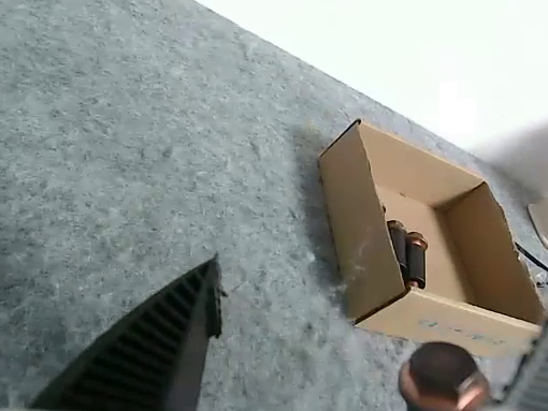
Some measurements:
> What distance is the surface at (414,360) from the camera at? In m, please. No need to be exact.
Approximately 0.11 metres
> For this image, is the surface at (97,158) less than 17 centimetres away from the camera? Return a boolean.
False
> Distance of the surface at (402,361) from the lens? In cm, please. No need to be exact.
Approximately 31 centimetres
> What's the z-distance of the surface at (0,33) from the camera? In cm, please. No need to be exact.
Approximately 28 centimetres
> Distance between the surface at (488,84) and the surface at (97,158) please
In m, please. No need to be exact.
Approximately 0.43 metres
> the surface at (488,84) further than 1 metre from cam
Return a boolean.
False
